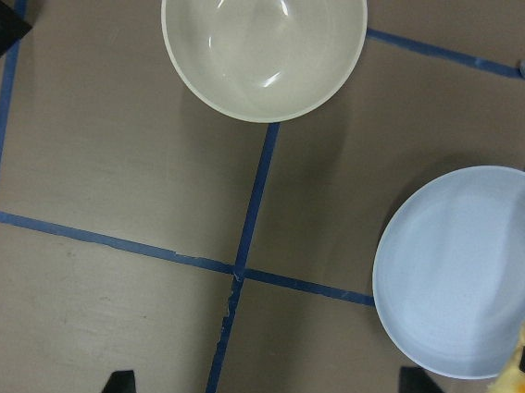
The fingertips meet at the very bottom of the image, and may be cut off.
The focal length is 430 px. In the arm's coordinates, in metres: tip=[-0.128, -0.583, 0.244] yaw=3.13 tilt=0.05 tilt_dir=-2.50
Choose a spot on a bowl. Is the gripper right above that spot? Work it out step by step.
Bowl: pixel (264, 60)
Spot straight below the gripper: (236, 262)
Gap right in the image ≈ 0.028 m
Gap up in the image ≈ 0.180 m
Image right, in the arm's axes = (cos(yaw), sin(yaw)) = (cos(3.13), sin(3.13)) = (-1.000, 0.012)
Image up, in the arm's axes = (-sin(yaw), cos(yaw)) = (-0.012, -1.000)
Move = gap right × image right + gap up × image up = 0.028 × (-1.000, 0.012) + 0.180 × (-0.012, -1.000) = (-0.030, -0.180) m
New position = tip + move = (-0.128, -0.583) + (-0.030, -0.180) = (-0.158, -0.763) m
Length of the move = √((-0.030)² + (-0.180)²) = 0.182 m
Lined up (within 0.02 m)? 0.182 ≥ 0.02, so no
